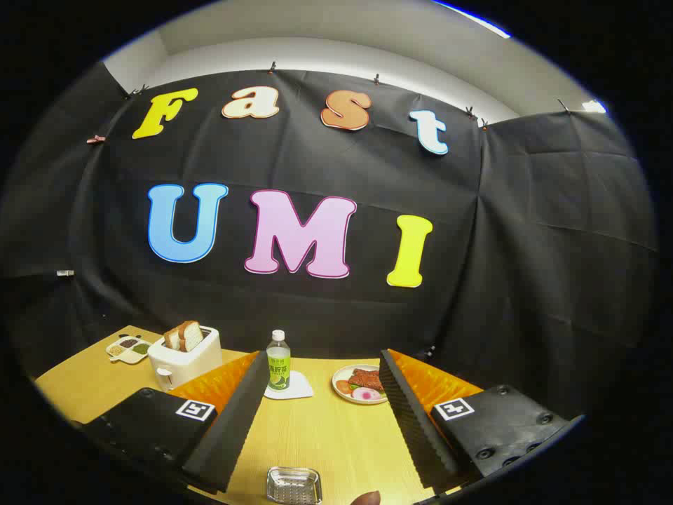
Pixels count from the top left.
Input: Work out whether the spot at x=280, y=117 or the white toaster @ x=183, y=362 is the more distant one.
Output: The spot at x=280, y=117.
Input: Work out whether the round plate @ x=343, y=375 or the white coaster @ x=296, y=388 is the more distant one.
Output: The round plate.
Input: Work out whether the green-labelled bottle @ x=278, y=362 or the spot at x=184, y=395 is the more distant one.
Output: The green-labelled bottle @ x=278, y=362.
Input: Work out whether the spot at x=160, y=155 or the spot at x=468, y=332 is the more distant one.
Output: The spot at x=468, y=332.
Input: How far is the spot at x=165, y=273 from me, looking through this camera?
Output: 66.7 centimeters.
